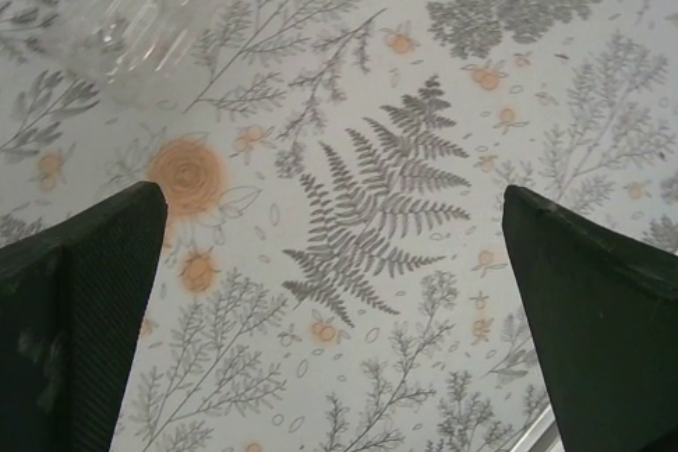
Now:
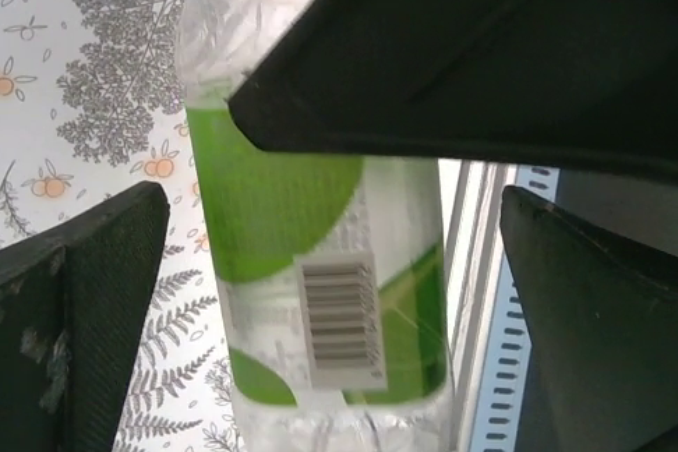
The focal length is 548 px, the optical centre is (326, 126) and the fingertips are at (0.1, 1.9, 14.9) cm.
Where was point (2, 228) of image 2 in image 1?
[349, 52]
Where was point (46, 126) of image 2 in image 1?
out of view
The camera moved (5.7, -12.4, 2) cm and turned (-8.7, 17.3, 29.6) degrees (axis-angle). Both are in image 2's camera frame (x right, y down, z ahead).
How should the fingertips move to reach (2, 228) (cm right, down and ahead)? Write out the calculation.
In image 1: (349, 52)
Lens distortion: small
With the camera's turn undone = (349, 52) rotated by (8.7, -17.3, -29.6) degrees = (119, 5)
Disparity in y = 5 - 228 = -223 px
Pixels from centre = 5 - 126 = -121 px
Depth = (focal length · move down - pixels from centre · move ahead) / disparity = (548 · (-12.4) - (-121) · 2) / (-223) = (-6795.2 - (-242)) / (-223) = -6553.2 / (-223) = 29.4 cm
Right of the camera ≈ -17.6 cm
Down from the camera ≈ 5.5 cm
Offset = (right, down, depth) - fingertips = (-17.6, 5.5, 29.4) - (0.1, 1.9, 14.9) = (-17.7, 3.6, 14.5) cm
Would closing now pinch that exact spot? no
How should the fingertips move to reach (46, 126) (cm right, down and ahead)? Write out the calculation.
In image 1: out of view, so can't triangulate
Depth ≈ 30.2 cm
Right of the camera ≈ -15.6 cm
Down from the camera ≈ 0.0 cm
Offset = (right, down, depth) - fingertips = (-15.6, 0.0, 30.2) - (0.1, 1.9, 14.9) = (-15.7, -1.9, 15.3) cm
Would closing now pinch that exact spot? no
